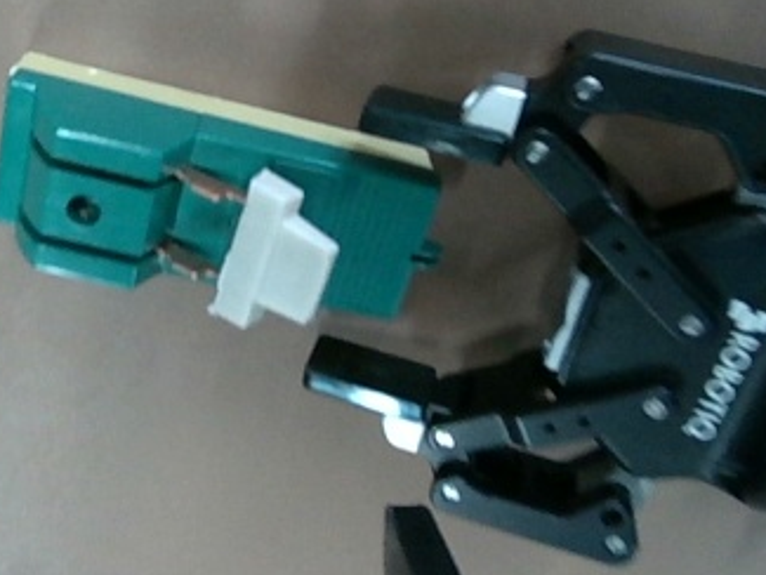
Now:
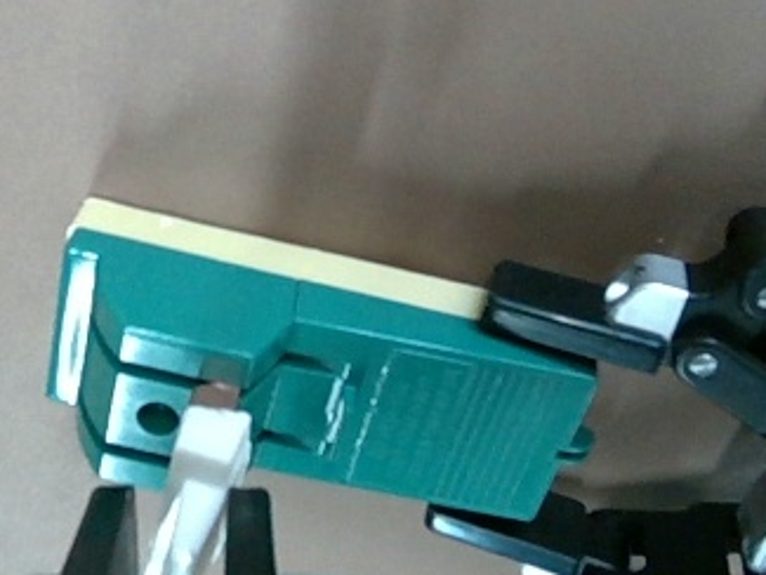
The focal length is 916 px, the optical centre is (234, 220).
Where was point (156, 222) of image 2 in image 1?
[84, 70]
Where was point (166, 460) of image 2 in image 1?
[90, 249]
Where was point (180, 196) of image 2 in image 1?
[104, 52]
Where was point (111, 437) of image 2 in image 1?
[46, 229]
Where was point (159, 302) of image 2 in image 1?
[85, 118]
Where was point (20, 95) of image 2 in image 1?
out of view
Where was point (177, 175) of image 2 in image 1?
[102, 34]
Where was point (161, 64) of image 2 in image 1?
out of view
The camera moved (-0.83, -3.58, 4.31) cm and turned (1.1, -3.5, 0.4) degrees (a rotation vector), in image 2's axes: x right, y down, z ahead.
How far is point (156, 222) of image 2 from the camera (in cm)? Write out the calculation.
In image 1: (84, 70)
Lens distortion: small
Corrected for the turn = (84, 70) rotated by (-1.1, 3.5, -0.4) degrees = (140, 90)
Parallax in y = 90 - 222 = -132 px
Pixels from centre = 90 - 220 = -130 px
Depth = (focal length · move down - pixels from centre · move ahead) / parallax = (916 · (-3.58) - (-130) · 4.31) / (-132) = (-3279.28 - (-560.3)) / (-132) = -2718.98 / (-132) = 20.6 cm
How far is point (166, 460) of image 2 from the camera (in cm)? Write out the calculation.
In image 1: (90, 249)
Lens distortion: small
Corrected for the turn = (90, 249) rotated by (-1.1, 3.5, -0.4) degrees = (147, 267)
Parallax in y = 267 - 460 = -193 px
Pixels from centre = 267 - 220 = 47 px
Depth = (focal length · move down - pixels from centre · move ahead) / parallax = (916 · (-3.58) - 47 · 4.31) / (-193) = (-3279.28 - 202.57) / (-193) = -3481.85 / (-193) = 18.0 cm
